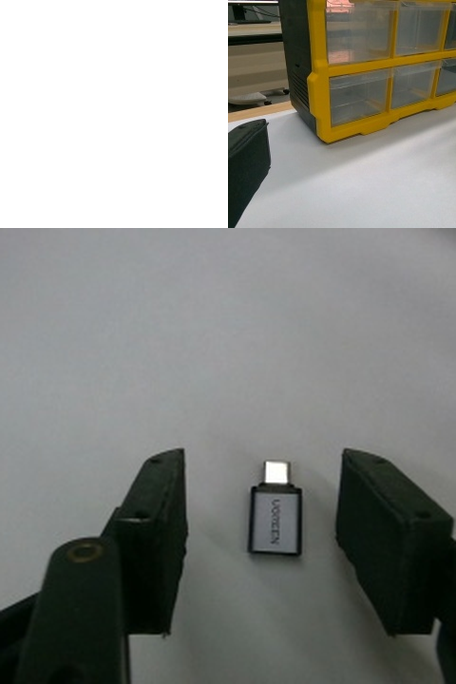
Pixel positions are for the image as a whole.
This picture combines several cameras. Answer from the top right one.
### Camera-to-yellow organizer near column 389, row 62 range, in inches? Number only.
12.7

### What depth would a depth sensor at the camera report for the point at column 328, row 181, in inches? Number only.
9.9

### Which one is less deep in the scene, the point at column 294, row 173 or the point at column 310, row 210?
point at column 310, row 210

